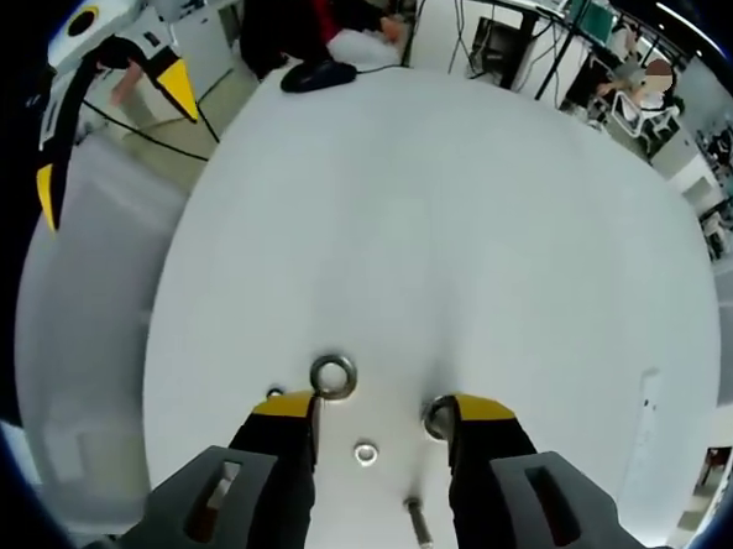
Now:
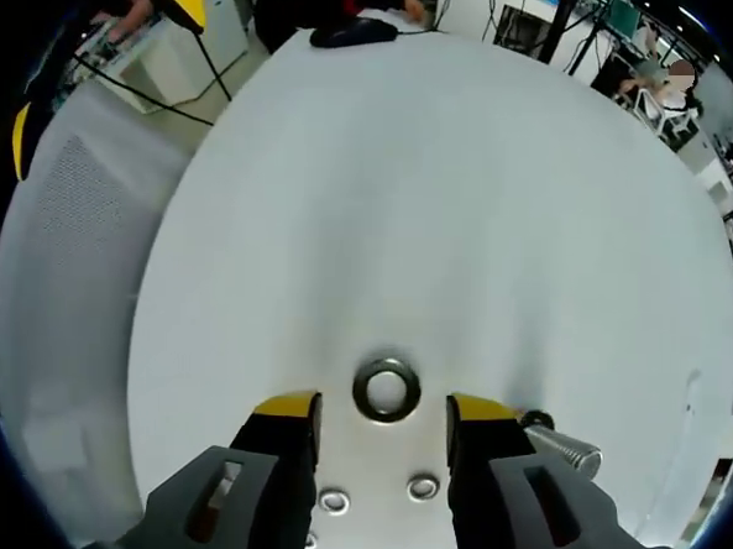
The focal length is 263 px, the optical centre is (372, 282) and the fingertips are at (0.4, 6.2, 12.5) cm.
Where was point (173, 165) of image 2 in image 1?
[173, 205]
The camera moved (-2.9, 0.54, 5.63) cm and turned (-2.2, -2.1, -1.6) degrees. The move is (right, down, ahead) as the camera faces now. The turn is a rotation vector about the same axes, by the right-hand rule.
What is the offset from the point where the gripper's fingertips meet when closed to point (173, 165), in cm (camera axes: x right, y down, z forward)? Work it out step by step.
Same point in image 1: (173, 205)
Lens distortion: too large to triangulate
Depth by eye ≈ 17.2 cm
Right of the camera ≈ -18.3 cm
Down from the camera ≈ -10.8 cm
From the fingertips = (right, down, depth) - fingertips = (-18.3, -10.8, 17.2) - (0.4, 6.2, 12.5) = (-18.7, -17.0, 4.7) cm
Would the fingertips close on that exact spot? no
